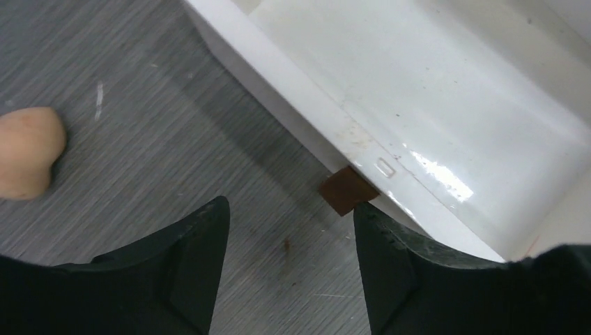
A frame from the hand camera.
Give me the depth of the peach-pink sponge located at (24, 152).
6.4 inches
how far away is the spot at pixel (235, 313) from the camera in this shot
7.6 inches
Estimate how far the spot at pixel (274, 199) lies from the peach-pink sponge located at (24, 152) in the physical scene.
5.6 inches
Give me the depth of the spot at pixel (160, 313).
2.9 inches
